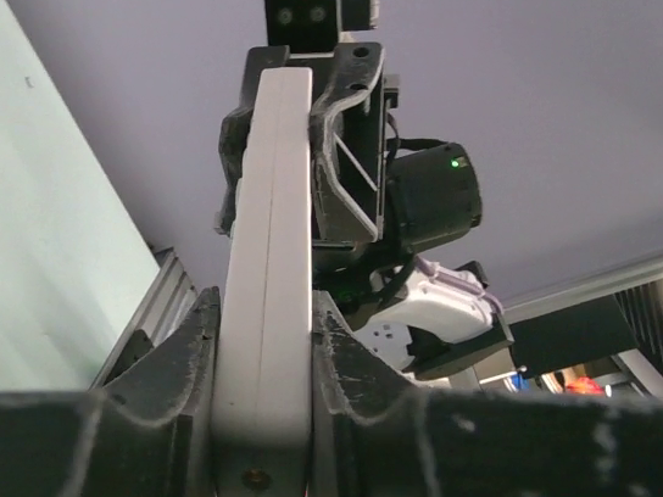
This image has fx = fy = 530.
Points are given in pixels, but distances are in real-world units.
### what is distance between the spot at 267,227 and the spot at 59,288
Approximately 49.5 centimetres

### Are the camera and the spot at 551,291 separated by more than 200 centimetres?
No

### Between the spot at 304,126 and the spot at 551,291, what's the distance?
Approximately 80.9 centimetres

